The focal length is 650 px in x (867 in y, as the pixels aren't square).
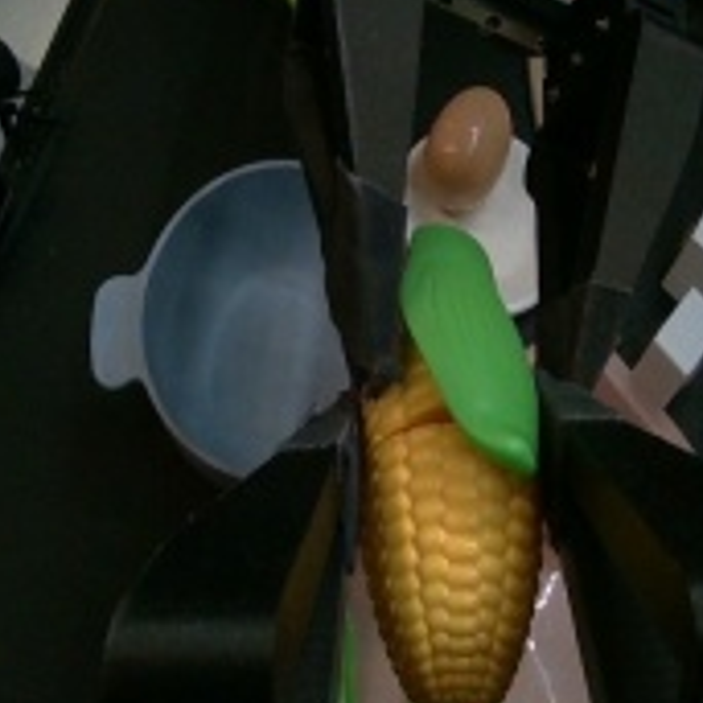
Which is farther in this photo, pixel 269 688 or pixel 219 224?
pixel 219 224

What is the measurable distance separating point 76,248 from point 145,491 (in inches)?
4.91

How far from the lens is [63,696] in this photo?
28.8 cm

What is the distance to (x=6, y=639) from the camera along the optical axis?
297 mm

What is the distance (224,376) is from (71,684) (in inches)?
4.81

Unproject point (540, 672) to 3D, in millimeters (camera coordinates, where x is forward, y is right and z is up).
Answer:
(295, 88, -112)

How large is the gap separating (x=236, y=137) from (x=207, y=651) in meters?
0.375

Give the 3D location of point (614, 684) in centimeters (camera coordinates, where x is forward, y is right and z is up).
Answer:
(10.3, 4.3, -4.1)

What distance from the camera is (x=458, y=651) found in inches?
4.21

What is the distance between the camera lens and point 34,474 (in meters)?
0.328

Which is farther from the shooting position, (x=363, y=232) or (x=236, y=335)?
(x=236, y=335)

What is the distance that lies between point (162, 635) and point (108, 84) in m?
0.418

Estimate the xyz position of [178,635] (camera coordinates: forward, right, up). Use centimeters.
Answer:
(7.5, -1.9, -2.4)

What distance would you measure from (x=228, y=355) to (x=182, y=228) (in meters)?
0.055

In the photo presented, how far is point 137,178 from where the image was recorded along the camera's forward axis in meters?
0.405

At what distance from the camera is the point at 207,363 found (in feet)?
1.099

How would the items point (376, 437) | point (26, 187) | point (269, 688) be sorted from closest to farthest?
1. point (269, 688)
2. point (376, 437)
3. point (26, 187)

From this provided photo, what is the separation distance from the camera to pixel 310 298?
13.98 inches

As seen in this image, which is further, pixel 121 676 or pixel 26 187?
pixel 26 187

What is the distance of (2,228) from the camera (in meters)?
0.374

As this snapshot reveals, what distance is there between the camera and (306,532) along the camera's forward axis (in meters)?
0.091

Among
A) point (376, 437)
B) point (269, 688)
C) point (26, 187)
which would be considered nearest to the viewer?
point (269, 688)

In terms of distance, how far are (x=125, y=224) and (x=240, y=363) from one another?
0.360 ft
